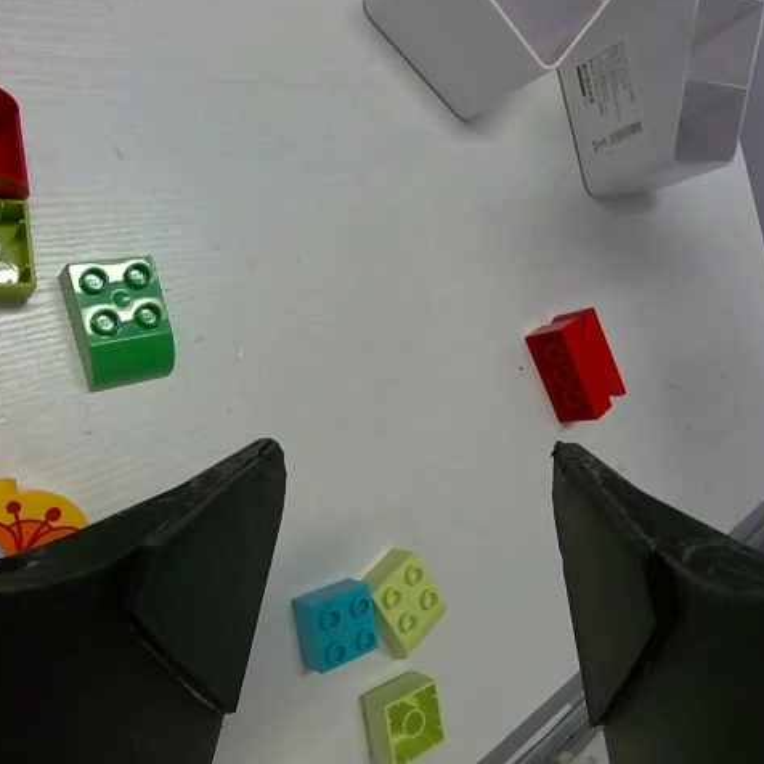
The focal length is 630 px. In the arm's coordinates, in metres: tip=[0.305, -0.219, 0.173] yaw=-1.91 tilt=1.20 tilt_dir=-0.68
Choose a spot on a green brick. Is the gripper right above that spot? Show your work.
Green brick: at (114, 297)
Going straight down, the gripper lands at: (187, 477)
Offset right in the picture ≈ -0.040 m
Offset up in the picture ≈ 0.066 m
Picture right, in the arm's axes = (cos(yaw), sin(yaw)) = (cos(-1.91), sin(-1.91)) = (-0.333, -0.943)
Picture up, in the arm's axes = (-sin(yaw), cos(yaw)) = (0.943, -0.333)
Move = offset right × picture right + offset up × picture up = -0.040 × (-0.333, -0.943) + 0.066 × (0.943, -0.333) = (0.076, 0.016) m
Target = tip + move = (0.305, -0.219) + (0.076, 0.016) = (0.381, -0.203) m
Distance to move = √(0.076² + 0.016²) = 0.078 m
Lined up (within 0.02 m)? 0.078 ≥ 0.02, so no
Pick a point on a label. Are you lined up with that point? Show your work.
Label: at (613, 121)
Going straight down, the gripper lands at: (187, 477)
Offset right in the picture ≈ 0.255 m
Offset up in the picture ≈ 0.252 m
Picture right, in the arm's axes = (cos(yaw), sin(yaw)) = (cos(-1.91), sin(-1.91)) = (-0.333, -0.943)
Picture up, in the arm's axes = (-sin(yaw), cos(yaw)) = (0.943, -0.333)
Move = offset right × picture right + offset up × picture up = 0.255 × (-0.333, -0.943) + 0.252 × (0.943, -0.333) = (0.153, -0.324) m
Target = tip + move = (0.305, -0.219) + (0.153, -0.324) = (0.458, -0.543) m
Distance to move = √(0.153² + (-0.324)²) = 0.358 m
Lined up (within 0.02 m)? 0.358 ≥ 0.02, so no
